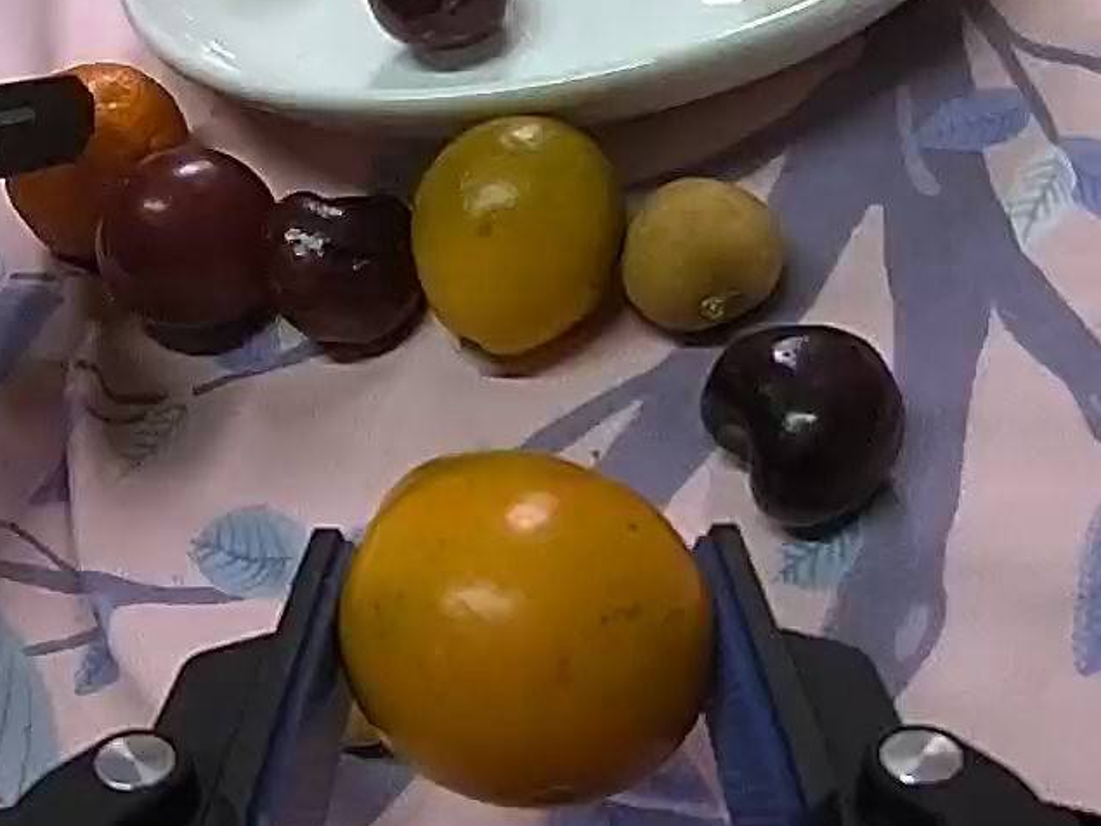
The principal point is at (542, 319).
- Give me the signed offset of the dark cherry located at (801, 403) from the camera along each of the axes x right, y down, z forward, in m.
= [0.040, 0.017, 0.154]
